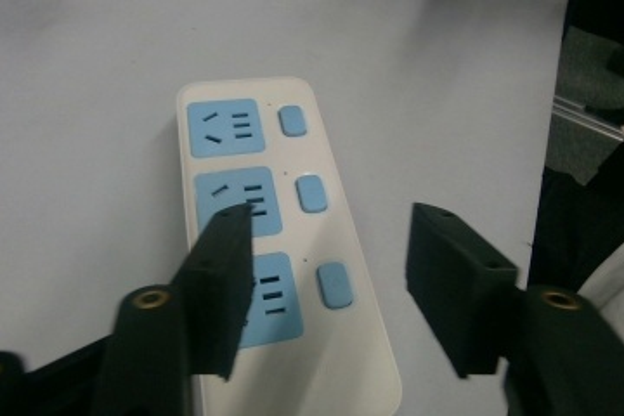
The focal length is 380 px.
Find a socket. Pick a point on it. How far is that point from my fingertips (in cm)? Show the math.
Where the fingertips would meet: at (330, 233), depth ≈ 11.4 cm
Socket: at (226, 127), depth ≈ 18.0 cm
Ahead = object depth − fingertip depth = 18.0 − 11.4 = 6.6 cm
Right of the fingertips ≈ -4.4 cm
Down from the fingertips ≈ -4.6 cm
Distance = √(ahead² + right² + down²) = √(6.6² + (-4.4)² + (-4.6)²) = 9.2 cm
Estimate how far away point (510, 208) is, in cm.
21.1
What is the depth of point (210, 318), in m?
0.072
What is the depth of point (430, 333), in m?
0.174
